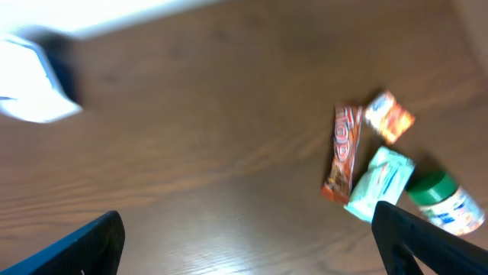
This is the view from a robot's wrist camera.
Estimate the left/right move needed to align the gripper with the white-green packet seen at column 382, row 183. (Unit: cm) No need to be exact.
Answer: Approximately 23 cm to the right.
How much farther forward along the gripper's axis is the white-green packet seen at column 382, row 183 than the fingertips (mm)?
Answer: Approx. 262 mm.
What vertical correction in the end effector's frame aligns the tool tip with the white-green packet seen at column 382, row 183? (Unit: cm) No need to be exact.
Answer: It's 16 cm down in the gripper's frame.
